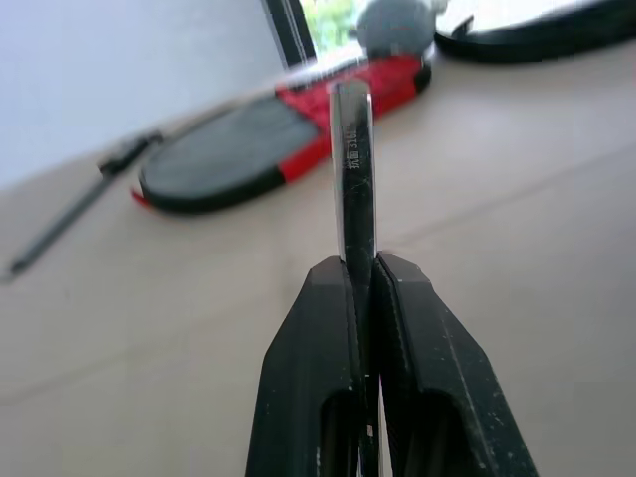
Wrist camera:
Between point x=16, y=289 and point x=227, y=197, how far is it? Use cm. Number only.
16.0
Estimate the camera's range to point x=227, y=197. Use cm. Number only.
25.8
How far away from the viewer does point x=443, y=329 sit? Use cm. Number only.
6.7
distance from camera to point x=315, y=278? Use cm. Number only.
8.1
